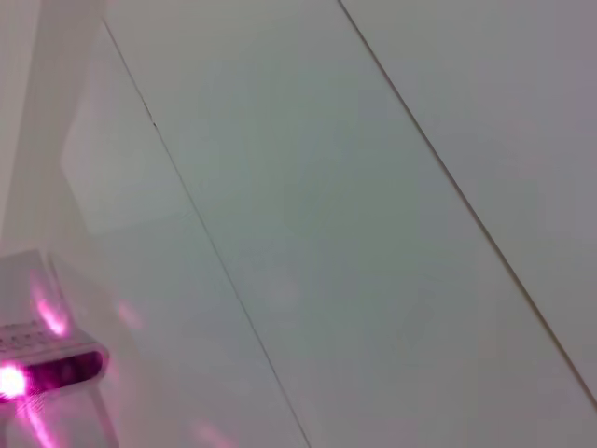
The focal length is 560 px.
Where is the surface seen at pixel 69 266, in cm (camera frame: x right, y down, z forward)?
(-43.3, 7.5, 104.8)

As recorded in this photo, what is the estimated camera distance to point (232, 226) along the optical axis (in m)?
0.637

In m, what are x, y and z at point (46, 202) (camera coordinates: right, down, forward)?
(-0.486, -0.044, 1.071)

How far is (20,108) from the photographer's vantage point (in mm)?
1066

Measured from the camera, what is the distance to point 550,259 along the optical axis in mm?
386

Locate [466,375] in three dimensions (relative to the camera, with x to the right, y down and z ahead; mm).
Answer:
(131, 122, 460)

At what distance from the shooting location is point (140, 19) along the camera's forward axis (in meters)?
0.681

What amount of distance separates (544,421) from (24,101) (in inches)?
39.22

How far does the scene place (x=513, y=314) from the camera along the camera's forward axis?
0.416m

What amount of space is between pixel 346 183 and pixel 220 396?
15.13 inches

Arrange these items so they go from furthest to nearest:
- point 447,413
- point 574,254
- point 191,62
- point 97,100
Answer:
1. point 97,100
2. point 191,62
3. point 447,413
4. point 574,254

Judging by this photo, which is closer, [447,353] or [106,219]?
[447,353]

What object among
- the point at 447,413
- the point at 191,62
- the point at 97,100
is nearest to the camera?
the point at 447,413

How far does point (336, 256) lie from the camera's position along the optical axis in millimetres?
529

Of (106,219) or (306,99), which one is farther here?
(106,219)

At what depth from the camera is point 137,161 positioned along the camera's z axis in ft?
2.519

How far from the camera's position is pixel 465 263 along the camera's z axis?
43.3cm

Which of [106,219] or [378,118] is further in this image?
[106,219]

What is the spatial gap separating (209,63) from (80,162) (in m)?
0.411

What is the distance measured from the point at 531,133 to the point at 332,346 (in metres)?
0.289

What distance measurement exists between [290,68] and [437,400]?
321mm

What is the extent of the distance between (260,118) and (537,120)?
274mm

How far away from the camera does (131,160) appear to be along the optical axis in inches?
30.64
